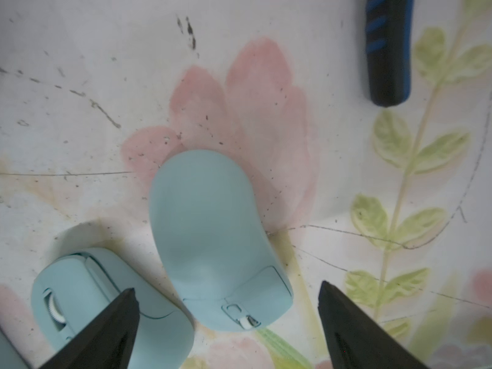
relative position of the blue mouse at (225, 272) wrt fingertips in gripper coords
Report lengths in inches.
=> Move 0.1 inches to the left, 0.4 inches up and 0.2 inches forward.
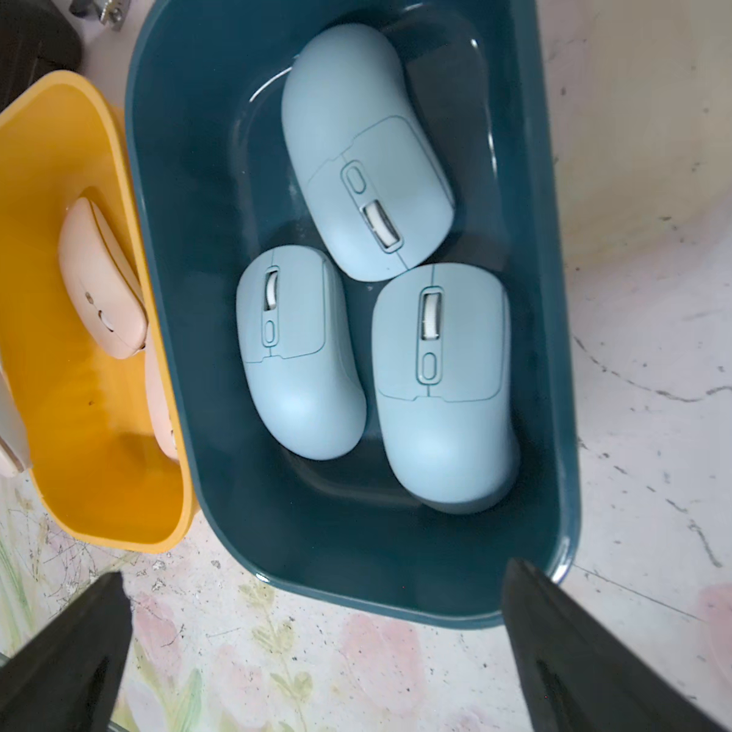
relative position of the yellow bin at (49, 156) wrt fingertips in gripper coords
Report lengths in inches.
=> Move 6.7 inches to the left, 3.1 inches up and 8.8 inches forward.
